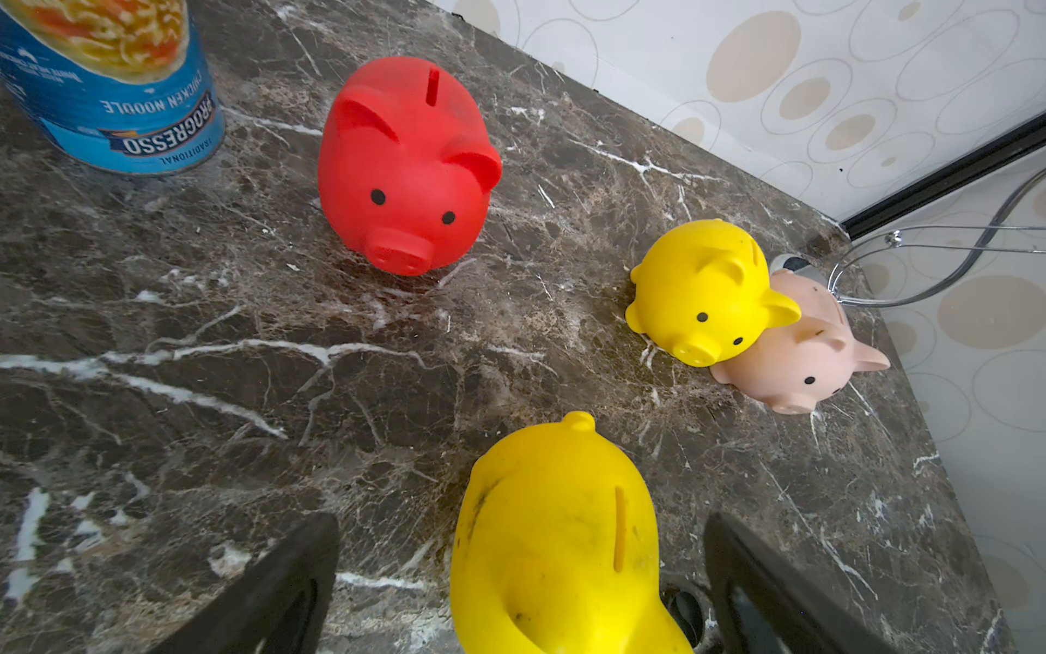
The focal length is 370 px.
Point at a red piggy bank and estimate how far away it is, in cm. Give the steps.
Position in the image: (408, 155)
Endpoints: (372, 263), (442, 70)
Size in the image = sqrt((442 - 372)^2 + (263 - 70)^2) = 205 px
Physical size ≈ 10.8 cm
Depth = focal length * physical size / size in the image = 370 * 10.8 / 205 = 19.5 cm
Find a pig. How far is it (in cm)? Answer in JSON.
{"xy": [706, 305], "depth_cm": 27.3}
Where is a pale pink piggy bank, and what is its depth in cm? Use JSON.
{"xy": [801, 362], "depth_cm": 29.9}
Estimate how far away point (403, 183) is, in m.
0.184
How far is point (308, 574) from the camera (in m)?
0.081
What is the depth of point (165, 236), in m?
0.210
